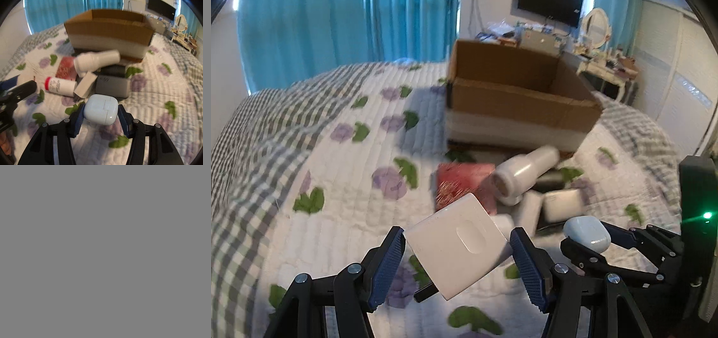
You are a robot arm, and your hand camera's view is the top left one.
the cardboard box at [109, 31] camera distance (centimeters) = 14
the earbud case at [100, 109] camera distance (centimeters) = 9
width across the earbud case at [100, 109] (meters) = 0.04
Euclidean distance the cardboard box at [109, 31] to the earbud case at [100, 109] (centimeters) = 15
